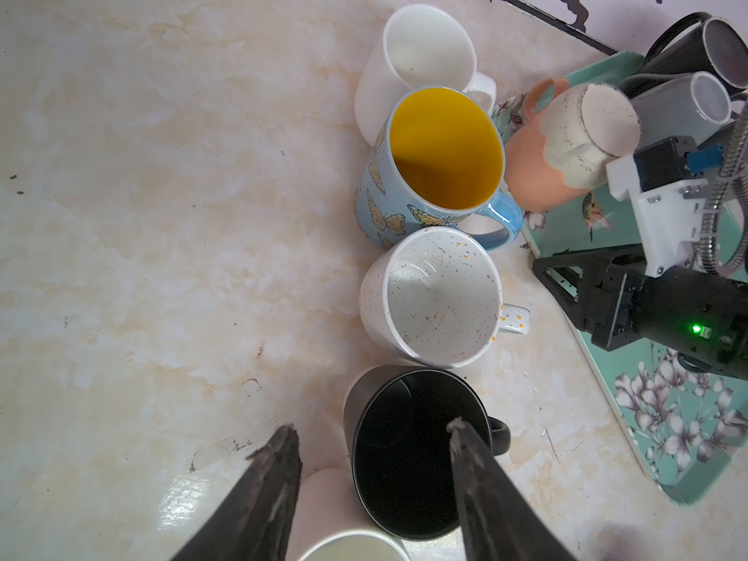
- To tow the peach mug seen at (x=569, y=139) closer to the centre of the photo, which side of it should the rope be tied to, right or left?
(A) right (B) left
- B
- To spot the handle seen at (x=501, y=209) near the beginning of an edge-to-edge sweep of the photo, should the sweep begin at the right or left edge?
(A) right (B) left
- A
- If someone said the camera shows the handle seen at (x=501, y=209) on the gripper's left, would you disagree or agree?
(A) disagree (B) agree
- A
